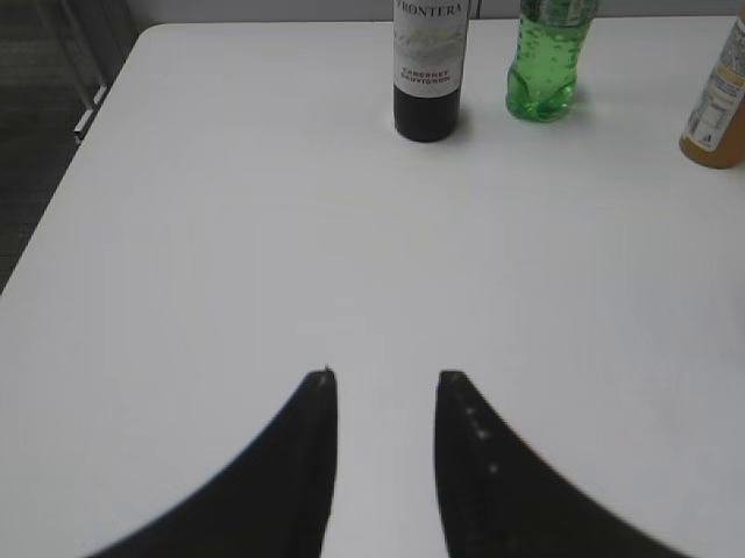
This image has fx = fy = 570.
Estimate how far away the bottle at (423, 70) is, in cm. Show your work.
Actual size: about 6.2 cm
Opposite edges: (394, 70), (462, 70)
Size in pixels = 462 - 394 = 68 px
Depth = focal length * actual size / size in pixels = 570 * 6.2 / 68 = 52.0 cm
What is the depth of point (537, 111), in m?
0.575
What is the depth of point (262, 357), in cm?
41.1
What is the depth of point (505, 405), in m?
0.378
